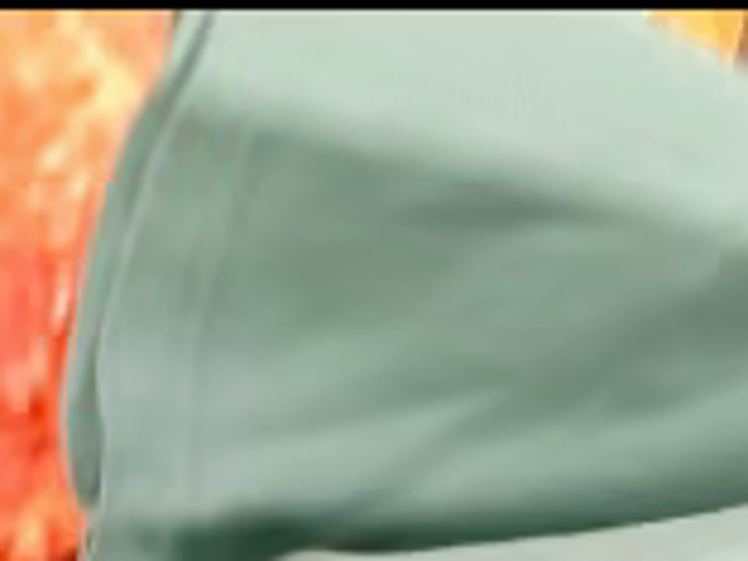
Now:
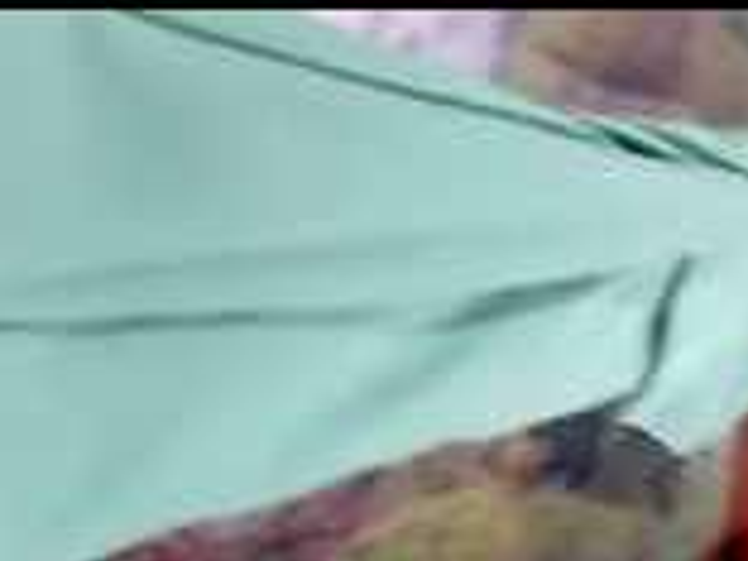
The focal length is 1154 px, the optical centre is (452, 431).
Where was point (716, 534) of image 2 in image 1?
out of view
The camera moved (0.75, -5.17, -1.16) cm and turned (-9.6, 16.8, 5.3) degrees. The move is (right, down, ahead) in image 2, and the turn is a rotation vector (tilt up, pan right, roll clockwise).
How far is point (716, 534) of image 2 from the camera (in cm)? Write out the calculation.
Match in image 1: out of view, so can't triangulate
Estimated depth ≈ 78.9 cm
